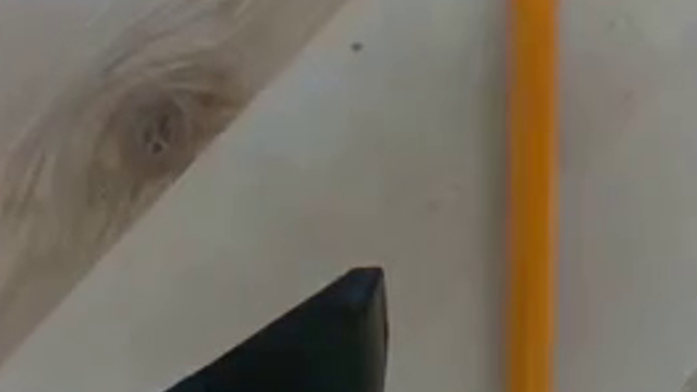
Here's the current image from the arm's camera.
- Estimate depth: pixel (72, 231). Answer in metres. Roughly is fine.
- 0.14 metres
- Estimate the distance between the camera and the pencils seen at (531, 144). Answer in metres. Roughly is fine.
- 0.13 metres
- Pixel (682, 83) is how far from the camera in metres? Roughly is fine.
- 0.14 metres
- What's the camera depth reading for pixel (202, 35) in metres? Roughly is fine.
- 0.13 metres
